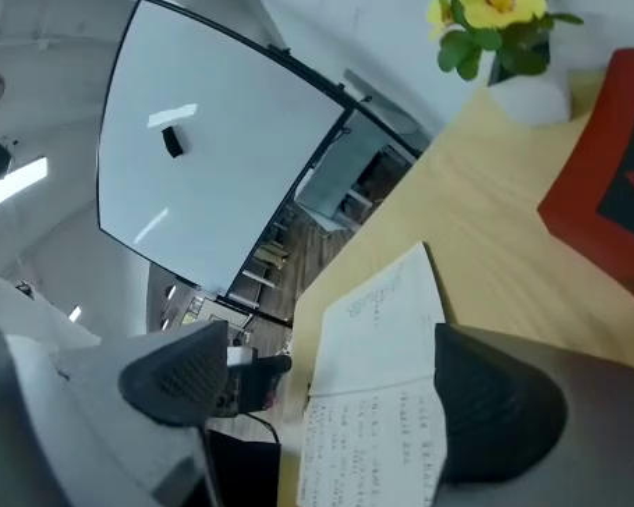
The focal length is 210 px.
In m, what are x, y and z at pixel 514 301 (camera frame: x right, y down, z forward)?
(0.142, 0.040, 0.119)

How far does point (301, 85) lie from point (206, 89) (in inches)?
12.78

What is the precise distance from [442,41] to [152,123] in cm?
93.9

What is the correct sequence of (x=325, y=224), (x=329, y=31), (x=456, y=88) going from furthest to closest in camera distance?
(x=325, y=224) > (x=329, y=31) > (x=456, y=88)

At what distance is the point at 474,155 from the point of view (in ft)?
0.647

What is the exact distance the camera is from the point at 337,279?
1.281ft

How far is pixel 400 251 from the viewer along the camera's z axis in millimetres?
264

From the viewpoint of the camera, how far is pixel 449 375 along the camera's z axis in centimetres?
6.8

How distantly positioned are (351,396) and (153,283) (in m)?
5.070

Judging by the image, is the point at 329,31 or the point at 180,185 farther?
the point at 180,185

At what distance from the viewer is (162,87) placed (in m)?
0.513

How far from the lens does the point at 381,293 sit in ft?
0.847

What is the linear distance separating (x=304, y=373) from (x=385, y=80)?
0.925 m

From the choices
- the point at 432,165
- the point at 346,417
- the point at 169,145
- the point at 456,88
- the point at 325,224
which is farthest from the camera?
the point at 325,224

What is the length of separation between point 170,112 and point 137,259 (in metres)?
3.919

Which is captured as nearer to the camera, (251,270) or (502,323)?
(502,323)

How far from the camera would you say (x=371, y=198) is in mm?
2049

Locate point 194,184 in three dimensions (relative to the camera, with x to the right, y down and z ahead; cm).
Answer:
(-50.1, -26.7, 76.0)

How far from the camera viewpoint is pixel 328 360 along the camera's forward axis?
29.0cm

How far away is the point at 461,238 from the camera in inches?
7.21

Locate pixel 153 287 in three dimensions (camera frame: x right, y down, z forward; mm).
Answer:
(-3478, 821, 3948)

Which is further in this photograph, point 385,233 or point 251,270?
point 251,270

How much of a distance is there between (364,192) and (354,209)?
9.27 inches
